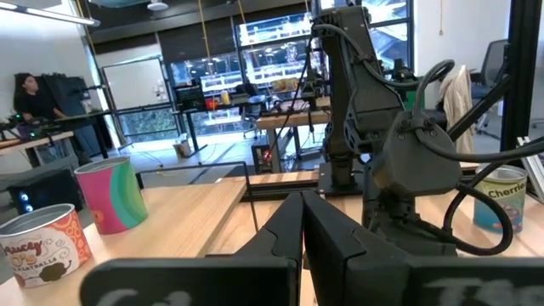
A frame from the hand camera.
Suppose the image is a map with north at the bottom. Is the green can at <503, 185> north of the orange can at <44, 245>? no
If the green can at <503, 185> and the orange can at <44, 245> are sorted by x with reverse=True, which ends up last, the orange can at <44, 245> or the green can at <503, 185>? the orange can
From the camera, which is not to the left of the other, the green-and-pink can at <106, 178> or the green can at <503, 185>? the green can
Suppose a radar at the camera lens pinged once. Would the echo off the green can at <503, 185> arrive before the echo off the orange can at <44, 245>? no
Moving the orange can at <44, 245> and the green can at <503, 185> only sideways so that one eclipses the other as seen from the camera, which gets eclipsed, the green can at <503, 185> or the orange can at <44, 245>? the green can
